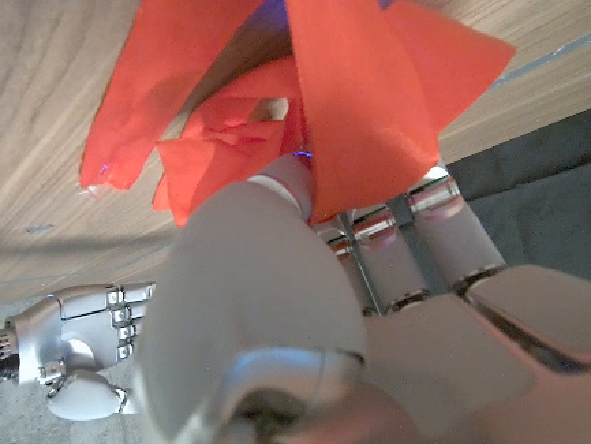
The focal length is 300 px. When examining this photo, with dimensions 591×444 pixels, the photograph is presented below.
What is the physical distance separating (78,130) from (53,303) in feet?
0.81

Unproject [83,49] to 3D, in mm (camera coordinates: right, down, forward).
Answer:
(-87, -64, 122)

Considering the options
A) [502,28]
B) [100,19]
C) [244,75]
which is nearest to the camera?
[100,19]

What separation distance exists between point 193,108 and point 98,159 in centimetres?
7.7

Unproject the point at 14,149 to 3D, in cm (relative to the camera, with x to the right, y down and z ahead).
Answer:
(-16.0, -3.8, 16.4)

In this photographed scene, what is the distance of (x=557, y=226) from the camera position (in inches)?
21.45

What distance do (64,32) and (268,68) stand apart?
0.275 feet

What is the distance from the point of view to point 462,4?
0.17 meters

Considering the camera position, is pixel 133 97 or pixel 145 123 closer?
pixel 133 97

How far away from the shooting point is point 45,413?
58.8 centimetres

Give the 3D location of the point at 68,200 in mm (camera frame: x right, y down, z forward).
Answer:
(-192, -17, 245)

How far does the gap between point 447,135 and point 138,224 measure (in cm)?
38.4

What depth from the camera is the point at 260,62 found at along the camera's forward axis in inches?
6.32

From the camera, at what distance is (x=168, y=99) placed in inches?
6.47

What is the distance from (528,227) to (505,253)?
2.14 inches

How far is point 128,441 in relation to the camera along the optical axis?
702 millimetres

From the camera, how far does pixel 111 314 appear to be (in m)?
0.35

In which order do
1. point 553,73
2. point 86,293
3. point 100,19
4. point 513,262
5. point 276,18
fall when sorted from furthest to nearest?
point 513,262, point 86,293, point 553,73, point 276,18, point 100,19

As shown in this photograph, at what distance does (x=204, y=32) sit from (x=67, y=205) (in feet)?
0.68

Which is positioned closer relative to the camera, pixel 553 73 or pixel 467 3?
pixel 467 3

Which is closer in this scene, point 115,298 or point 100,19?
point 100,19

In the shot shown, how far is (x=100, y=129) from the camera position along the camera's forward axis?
0.17 metres

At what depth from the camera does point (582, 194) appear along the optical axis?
0.53 m
